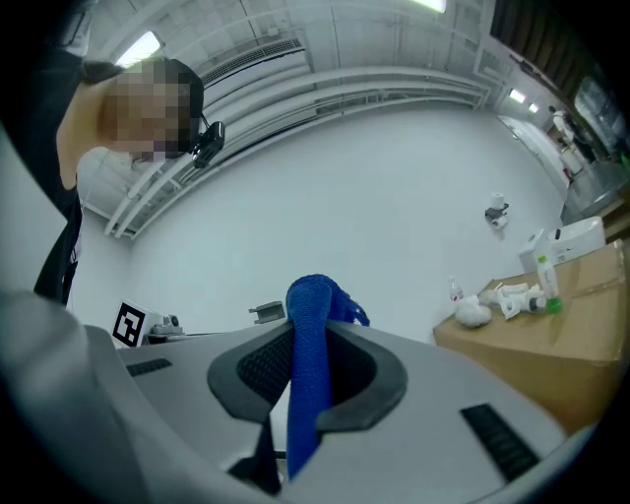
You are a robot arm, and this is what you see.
[request] Which of the surface at column 375, row 168 or the surface at column 361, row 285 is the shorter distance from the camera?
A) the surface at column 361, row 285
B) the surface at column 375, row 168
[reply] A
[request] Check: the surface at column 254, row 357 nearer than 10 centimetres to camera?
A) No
B) Yes
[reply] B
[request] From this vantage point, how far off is the surface at column 248, row 347?
A) 13.6 centimetres
B) 6.3 centimetres
[reply] B
[request] Let me know the depth of the surface at column 238, row 327.
A) 157.8 centimetres
B) 83.5 centimetres
[reply] B
[request] Does the surface at column 291, row 190 or the surface at column 387, row 195 sit farther from the camera?
A) the surface at column 387, row 195
B) the surface at column 291, row 190
[reply] B
